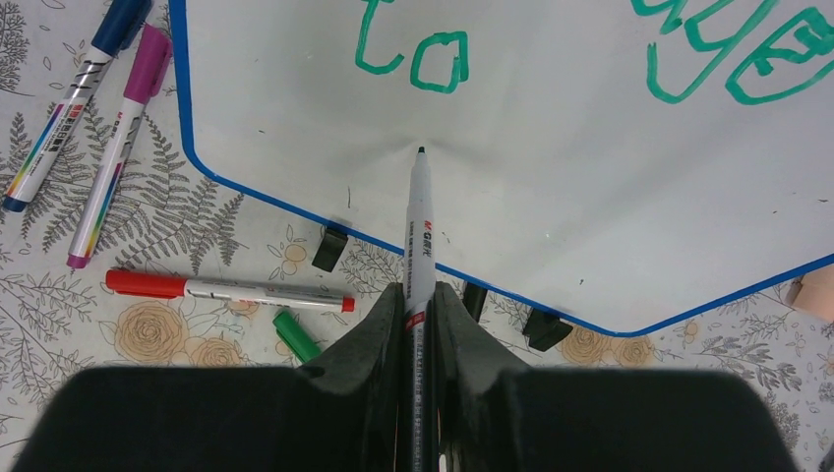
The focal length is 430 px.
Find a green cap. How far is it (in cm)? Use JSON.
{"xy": [293, 336], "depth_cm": 26.3}
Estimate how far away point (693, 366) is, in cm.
33.0
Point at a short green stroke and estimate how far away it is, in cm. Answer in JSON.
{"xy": [808, 38], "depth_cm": 13.4}
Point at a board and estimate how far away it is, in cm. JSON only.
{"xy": [618, 122], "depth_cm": 16.9}
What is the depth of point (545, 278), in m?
0.251
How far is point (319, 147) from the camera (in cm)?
21.3
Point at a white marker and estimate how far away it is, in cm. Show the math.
Position in the image: (151, 61)
Endpoints: (81, 267), (161, 33)
Apparent size = sqrt((161 - 81)**2 + (267 - 33)**2) = 247 px
Physical size ~ 13.8 cm
Depth = focal length * physical size / apparent size = 430 * 13.8 / 247 = 24.0 cm
